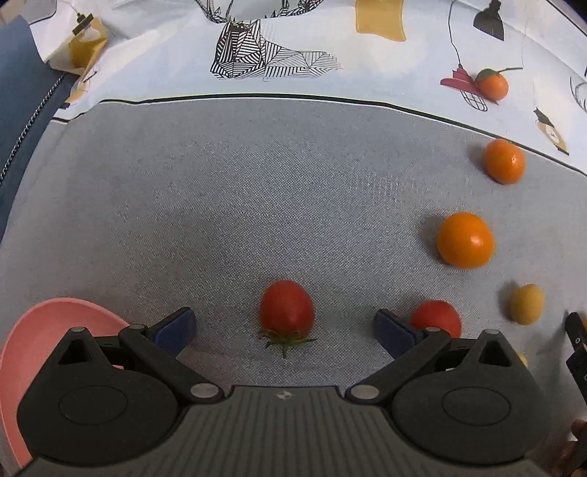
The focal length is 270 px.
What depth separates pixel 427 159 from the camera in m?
0.18

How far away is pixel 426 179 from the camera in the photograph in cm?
17.5

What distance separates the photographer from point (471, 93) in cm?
21.1

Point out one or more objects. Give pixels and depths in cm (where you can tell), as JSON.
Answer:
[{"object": "pink bowl", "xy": [44, 330]}, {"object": "red tomato", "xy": [287, 307], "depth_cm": 13.6}, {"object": "yellow fruit", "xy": [527, 303]}]

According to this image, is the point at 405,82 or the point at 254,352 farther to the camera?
the point at 405,82

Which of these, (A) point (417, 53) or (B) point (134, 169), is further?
(A) point (417, 53)

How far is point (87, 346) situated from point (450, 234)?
186mm

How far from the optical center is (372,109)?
0.20 m

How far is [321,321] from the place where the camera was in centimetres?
14.7

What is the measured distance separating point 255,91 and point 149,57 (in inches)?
6.18

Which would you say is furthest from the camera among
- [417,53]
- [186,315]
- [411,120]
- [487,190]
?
[417,53]

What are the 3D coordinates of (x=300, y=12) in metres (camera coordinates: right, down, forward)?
(0.015, -0.264, 0.226)

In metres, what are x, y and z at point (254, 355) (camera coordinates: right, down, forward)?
(-0.018, 0.061, 0.142)

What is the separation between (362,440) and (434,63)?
1.104ft

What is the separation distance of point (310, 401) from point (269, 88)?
229mm

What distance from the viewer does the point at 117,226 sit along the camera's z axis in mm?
167

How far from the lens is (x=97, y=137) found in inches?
7.59

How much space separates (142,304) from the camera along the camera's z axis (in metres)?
0.15
